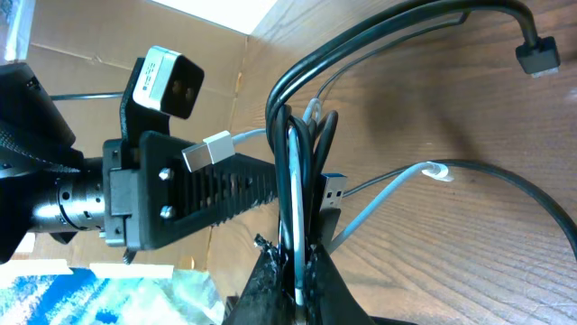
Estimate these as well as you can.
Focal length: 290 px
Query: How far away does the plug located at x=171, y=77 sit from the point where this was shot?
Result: 19.4cm.
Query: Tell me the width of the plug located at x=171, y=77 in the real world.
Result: 4.4cm.
